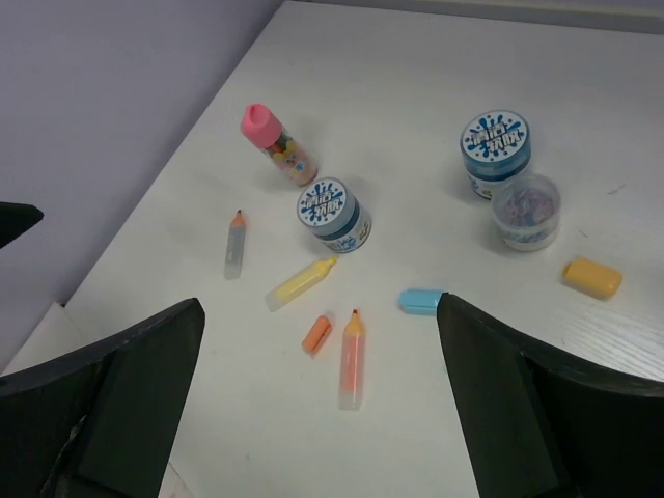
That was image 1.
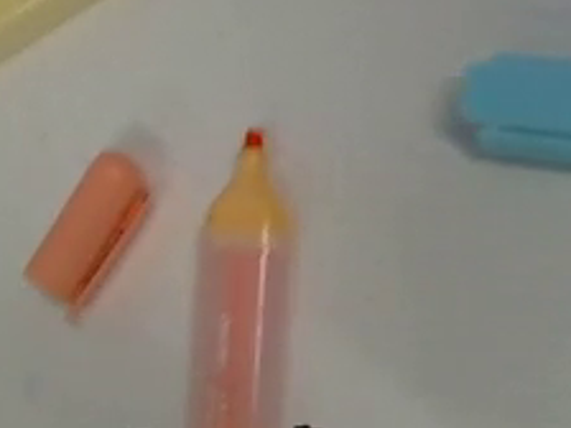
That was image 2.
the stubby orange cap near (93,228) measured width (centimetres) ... 1.8
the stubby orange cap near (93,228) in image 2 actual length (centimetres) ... 4.1
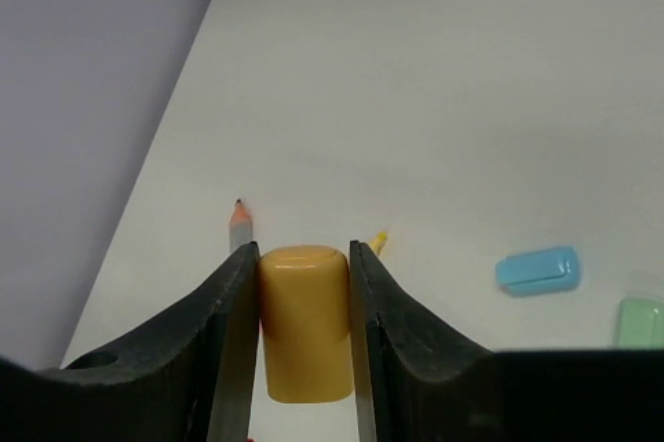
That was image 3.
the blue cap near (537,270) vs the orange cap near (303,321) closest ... orange cap
